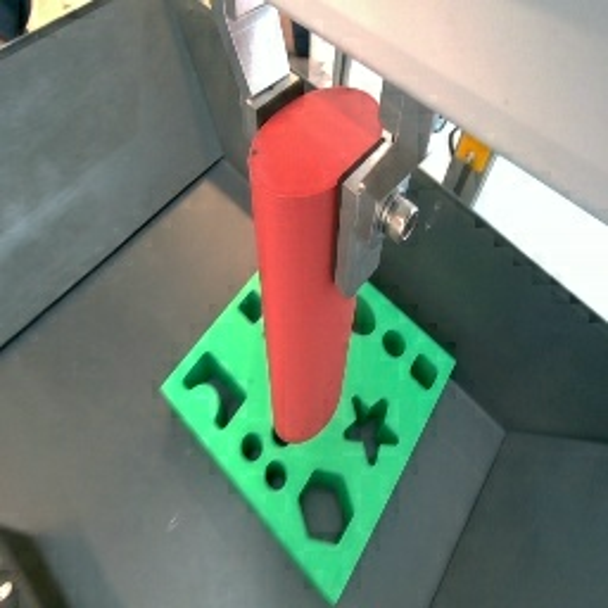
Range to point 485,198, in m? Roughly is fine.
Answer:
0.47
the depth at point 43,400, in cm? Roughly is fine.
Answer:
42
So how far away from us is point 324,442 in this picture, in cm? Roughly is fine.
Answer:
37
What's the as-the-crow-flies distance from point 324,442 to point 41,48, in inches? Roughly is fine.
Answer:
19
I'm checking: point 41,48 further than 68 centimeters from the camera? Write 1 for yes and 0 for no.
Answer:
0
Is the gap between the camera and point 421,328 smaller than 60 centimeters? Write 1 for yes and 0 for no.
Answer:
1
